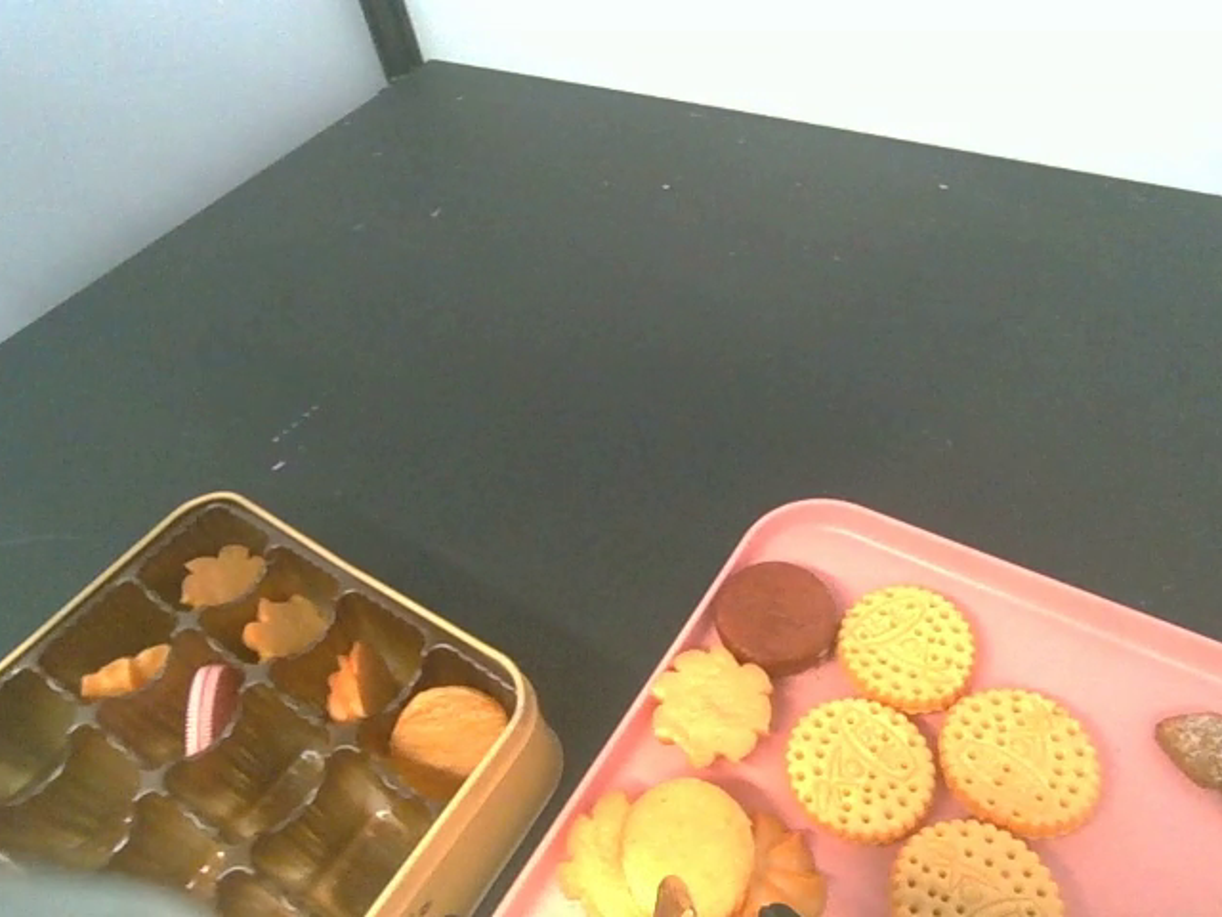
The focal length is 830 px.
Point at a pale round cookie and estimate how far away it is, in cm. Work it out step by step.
Pixel: (905, 644)
Opposite edges: (842, 620), (971, 673)
Apparent span = √((971 − 842)² + (673 − 620)²) = 139 px
Actual span ≈ 4.6 cm
Depth = focal length × actual span / apparent span = 830 × 4.6 / 139 = 27.5 cm
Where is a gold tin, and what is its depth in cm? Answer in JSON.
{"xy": [46, 778], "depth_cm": 27.5}
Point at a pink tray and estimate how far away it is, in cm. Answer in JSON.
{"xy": [1165, 858], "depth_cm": 24.5}
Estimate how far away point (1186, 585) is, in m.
0.302
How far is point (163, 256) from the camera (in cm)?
57.4
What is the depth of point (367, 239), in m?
0.545
